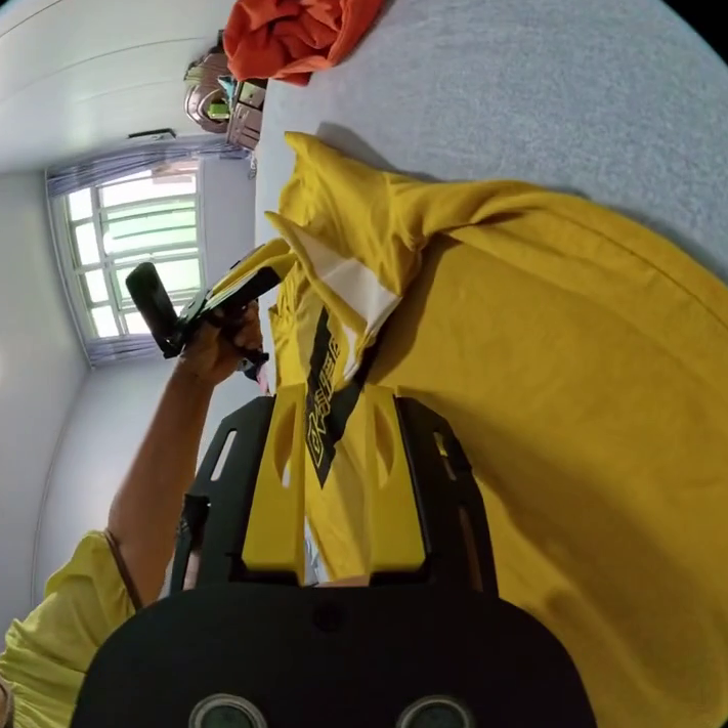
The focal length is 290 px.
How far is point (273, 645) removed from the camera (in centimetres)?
3.3

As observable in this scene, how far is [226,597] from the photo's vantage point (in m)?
0.039

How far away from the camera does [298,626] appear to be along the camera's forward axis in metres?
0.037

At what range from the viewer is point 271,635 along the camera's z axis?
3.4 centimetres

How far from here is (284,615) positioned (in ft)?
0.124

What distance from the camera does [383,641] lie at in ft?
0.116
